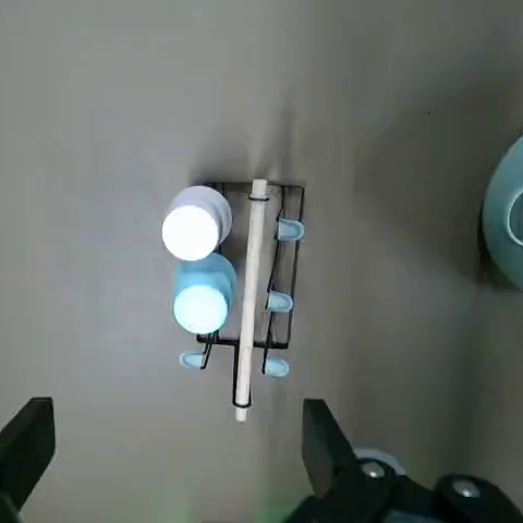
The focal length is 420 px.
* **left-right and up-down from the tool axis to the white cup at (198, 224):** Left: 0.1cm, then up: 5.9cm.
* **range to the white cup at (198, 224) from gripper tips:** 27.4cm.
